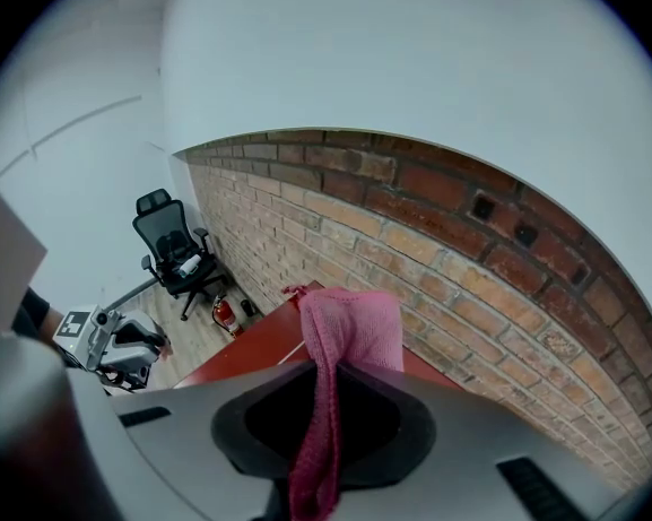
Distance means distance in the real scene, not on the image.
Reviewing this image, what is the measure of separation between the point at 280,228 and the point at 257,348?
560 millimetres

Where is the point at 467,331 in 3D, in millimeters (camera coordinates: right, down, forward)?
(302, 145, 282)

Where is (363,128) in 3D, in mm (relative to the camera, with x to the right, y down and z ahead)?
(38, -138, 154)

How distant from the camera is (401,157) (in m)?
0.261

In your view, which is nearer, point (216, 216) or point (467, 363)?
point (467, 363)

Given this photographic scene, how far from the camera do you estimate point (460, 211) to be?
23.0 cm

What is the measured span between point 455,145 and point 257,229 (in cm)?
80.7

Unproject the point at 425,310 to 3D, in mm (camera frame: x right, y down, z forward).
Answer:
(225, 109, 343)

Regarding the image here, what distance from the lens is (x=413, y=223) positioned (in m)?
0.296

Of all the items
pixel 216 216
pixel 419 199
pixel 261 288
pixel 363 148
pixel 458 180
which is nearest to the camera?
pixel 458 180

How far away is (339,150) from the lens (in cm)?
33.6

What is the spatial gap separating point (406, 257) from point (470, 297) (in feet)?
0.495

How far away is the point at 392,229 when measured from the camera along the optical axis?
13.10 inches

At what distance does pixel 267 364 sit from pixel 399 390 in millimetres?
94

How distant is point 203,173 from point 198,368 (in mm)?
1505

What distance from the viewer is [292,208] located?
1.745ft

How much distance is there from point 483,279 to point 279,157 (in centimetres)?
58.2

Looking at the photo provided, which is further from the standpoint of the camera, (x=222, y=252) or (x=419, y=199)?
(x=222, y=252)

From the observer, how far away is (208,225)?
1.645m

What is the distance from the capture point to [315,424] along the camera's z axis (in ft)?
0.267

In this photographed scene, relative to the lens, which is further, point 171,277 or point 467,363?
point 171,277

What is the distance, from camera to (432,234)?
27.9 centimetres

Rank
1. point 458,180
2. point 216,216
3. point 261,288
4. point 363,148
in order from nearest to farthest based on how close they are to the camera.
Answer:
point 458,180
point 363,148
point 261,288
point 216,216
